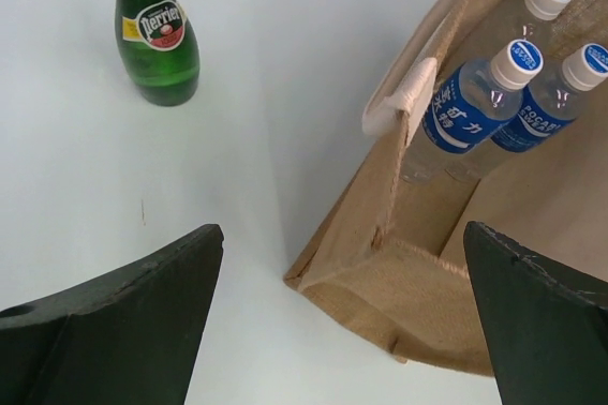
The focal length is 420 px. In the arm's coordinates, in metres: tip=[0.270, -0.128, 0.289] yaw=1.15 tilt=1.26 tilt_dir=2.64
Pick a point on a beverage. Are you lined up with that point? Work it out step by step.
Beverage: at (520, 17)
Spot straight below the gripper: (276, 301)
Offset right in the picture ≈ 0.176 m
Offset up in the picture ≈ 0.216 m
Picture right, in the arm's axes = (cos(yaw), sin(yaw)) = (cos(1.15), sin(1.15)) = (0.408, 0.913)
Picture up, in the arm's axes = (-sin(yaw), cos(yaw)) = (-0.913, 0.408)
Move = offset right · picture right + offset up · picture up = 0.176 · (0.408, 0.913) + 0.216 · (-0.913, 0.408) = (-0.125, 0.249) m
New position = tip + move = (0.270, -0.128) + (-0.125, 0.249) = (0.145, 0.121) m
Length of the move = √((-0.125)² + 0.249²) = 0.279 m
Lined up (within 0.02 m)? 0.279 ≥ 0.02, so no
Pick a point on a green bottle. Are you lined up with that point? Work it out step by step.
Green bottle: at (156, 38)
Spot straight below the gripper: (276, 301)
Offset right in the picture ≈ -0.118 m
Offset up in the picture ≈ 0.195 m
Picture right, in the arm's axes = (cos(yaw), sin(yaw)) = (cos(1.15), sin(1.15)) = (0.408, 0.913)
Picture up, in the arm's axes = (-sin(yaw), cos(yaw)) = (-0.913, 0.408)
Move = offset right · picture right + offset up · picture up = -0.118 · (0.408, 0.913) + 0.195 · (-0.913, 0.408) = (-0.226, -0.028) m
New position = tip + move = (0.270, -0.128) + (-0.226, -0.028) = (0.044, -0.156) m
Length of the move = √((-0.226)² + (-0.028)²) = 0.228 m
Lined up (within 0.02 m)? 0.228 ≥ 0.02, so no
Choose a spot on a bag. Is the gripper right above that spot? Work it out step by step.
Bag: at (590, 198)
Spot straight below the gripper: (276, 301)
Offset right in the picture ≈ 0.231 m
Offset up in the picture ≈ 0.067 m
Picture right, in the arm's axes = (cos(yaw), sin(yaw)) = (cos(1.15), sin(1.15)) = (0.408, 0.913)
Picture up, in the arm's axes = (-sin(yaw), cos(yaw)) = (-0.913, 0.408)
Move = offset right · picture right + offset up · picture up = 0.231 · (0.408, 0.913) + 0.067 · (-0.913, 0.408) = (0.033, 0.238) m
New position = tip + move = (0.270, -0.128) + (0.033, 0.238) = (0.303, 0.110) m
Length of the move = √(0.033² + 0.238²) = 0.240 m
Lined up (within 0.02 m)? 0.240 ≥ 0.02, so no
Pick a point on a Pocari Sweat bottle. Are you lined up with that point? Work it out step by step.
Pocari Sweat bottle: at (477, 100)
Spot straight below the gripper: (276, 301)
Offset right in the picture ≈ 0.133 m
Offset up in the picture ≈ 0.138 m
Picture right, in the arm's axes = (cos(yaw), sin(yaw)) = (cos(1.15), sin(1.15)) = (0.408, 0.913)
Picture up, in the arm's axes = (-sin(yaw), cos(yaw)) = (-0.913, 0.408)
Move = offset right · picture right + offset up · picture up = 0.133 · (0.408, 0.913) + 0.138 · (-0.913, 0.408) = (-0.072, 0.178) m
New position = tip + move = (0.270, -0.128) + (-0.072, 0.178) = (0.198, 0.050) m
Length of the move = √((-0.072)² + 0.178²) = 0.192 m
Lined up (within 0.02 m)? 0.192 ≥ 0.02, so no
